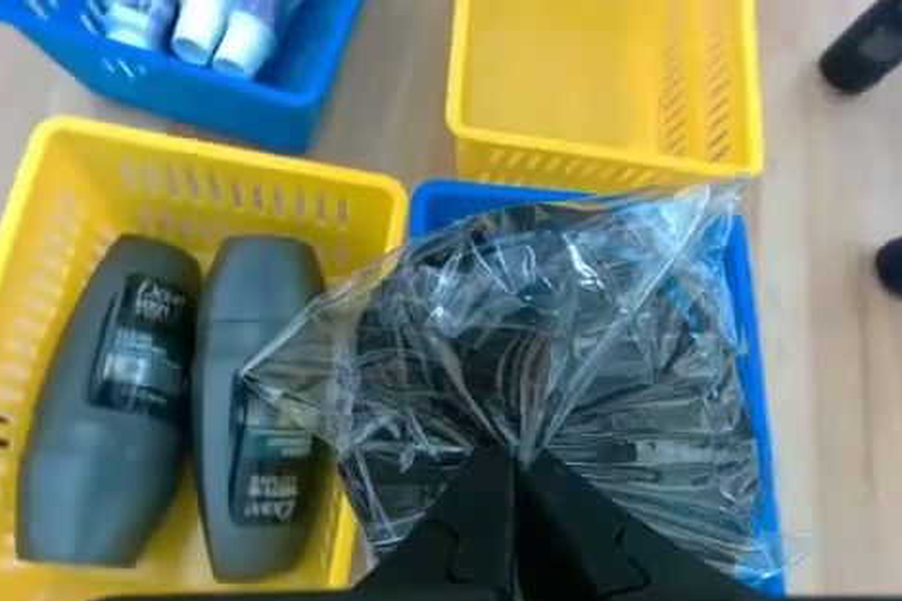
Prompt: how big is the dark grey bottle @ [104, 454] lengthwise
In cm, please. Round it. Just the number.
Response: 11

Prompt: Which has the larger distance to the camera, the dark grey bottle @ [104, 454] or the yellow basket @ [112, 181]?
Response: yellow basket

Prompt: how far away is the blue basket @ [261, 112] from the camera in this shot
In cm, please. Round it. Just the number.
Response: 21

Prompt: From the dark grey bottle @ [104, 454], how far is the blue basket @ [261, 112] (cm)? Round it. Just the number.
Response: 12

